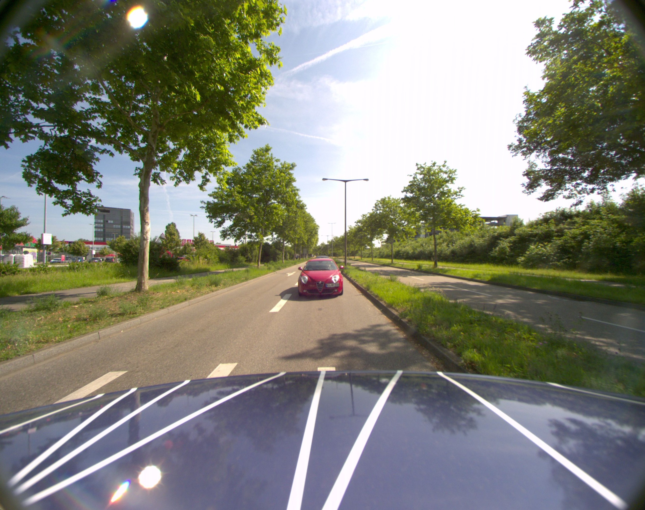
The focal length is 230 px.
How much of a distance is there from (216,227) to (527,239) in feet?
117

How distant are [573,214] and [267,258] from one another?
4922cm

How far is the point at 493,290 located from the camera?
11.5 m

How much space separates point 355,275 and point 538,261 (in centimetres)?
2040

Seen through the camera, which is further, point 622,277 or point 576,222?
point 576,222

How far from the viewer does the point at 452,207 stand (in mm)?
20222

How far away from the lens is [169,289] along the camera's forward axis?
35.7 ft

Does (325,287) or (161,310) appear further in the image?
(325,287)

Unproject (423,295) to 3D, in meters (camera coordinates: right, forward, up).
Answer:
(3.57, 8.09, -1.36)

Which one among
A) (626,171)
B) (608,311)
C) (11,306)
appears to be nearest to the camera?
(608,311)

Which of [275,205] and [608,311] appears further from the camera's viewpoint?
[275,205]

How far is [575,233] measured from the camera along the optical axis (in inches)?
874

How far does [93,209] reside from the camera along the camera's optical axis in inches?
372

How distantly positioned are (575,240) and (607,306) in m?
19.6

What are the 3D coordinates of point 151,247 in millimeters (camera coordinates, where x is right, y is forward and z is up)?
(-14388, 18873, 872)

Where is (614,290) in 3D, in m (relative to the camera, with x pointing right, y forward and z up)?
(12.95, 10.09, -1.48)

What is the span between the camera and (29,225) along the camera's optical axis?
25544 millimetres

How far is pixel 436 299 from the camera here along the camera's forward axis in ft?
22.2

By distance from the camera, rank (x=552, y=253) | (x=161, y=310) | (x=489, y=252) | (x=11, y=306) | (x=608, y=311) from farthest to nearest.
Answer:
(x=489, y=252) > (x=552, y=253) > (x=11, y=306) > (x=608, y=311) > (x=161, y=310)

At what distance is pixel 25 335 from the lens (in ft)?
15.5

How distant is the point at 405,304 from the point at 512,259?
2901 centimetres

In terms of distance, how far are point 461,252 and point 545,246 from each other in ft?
36.3

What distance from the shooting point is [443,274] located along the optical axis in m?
18.6
